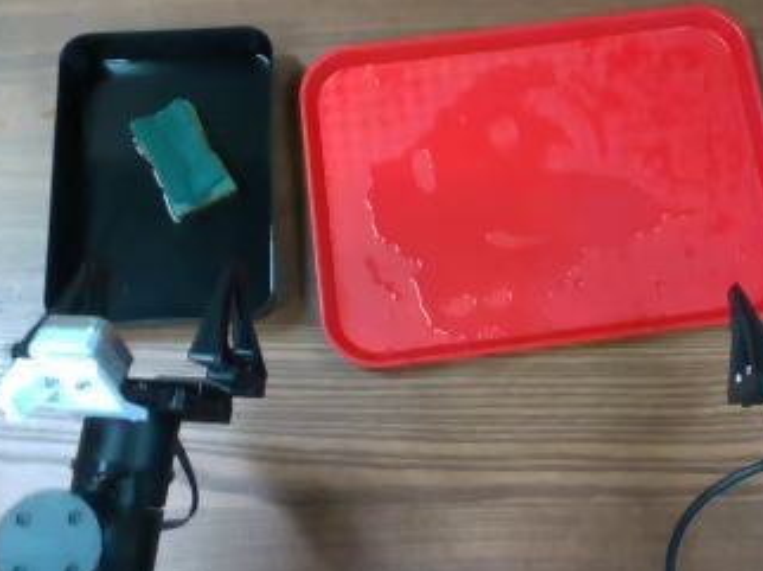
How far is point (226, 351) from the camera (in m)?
0.649
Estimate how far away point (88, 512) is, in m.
0.563
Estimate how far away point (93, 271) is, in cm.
71.6
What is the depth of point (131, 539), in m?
0.605
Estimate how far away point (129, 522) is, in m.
0.608
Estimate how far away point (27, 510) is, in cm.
56.4
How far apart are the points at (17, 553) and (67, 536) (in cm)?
2.6
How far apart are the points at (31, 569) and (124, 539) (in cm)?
5.2
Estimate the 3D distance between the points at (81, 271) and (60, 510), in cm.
19.0
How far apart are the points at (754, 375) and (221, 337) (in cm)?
33.1
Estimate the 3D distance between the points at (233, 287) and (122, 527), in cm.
16.6
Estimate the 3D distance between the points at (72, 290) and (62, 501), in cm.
17.3
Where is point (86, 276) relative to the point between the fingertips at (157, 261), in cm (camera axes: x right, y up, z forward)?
-4.8, -0.9, 0.4
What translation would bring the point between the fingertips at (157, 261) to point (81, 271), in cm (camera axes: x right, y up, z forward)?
-4.9, -0.6, -0.1
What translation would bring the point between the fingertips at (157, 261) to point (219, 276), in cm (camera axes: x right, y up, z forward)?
4.7, -0.9, -2.8
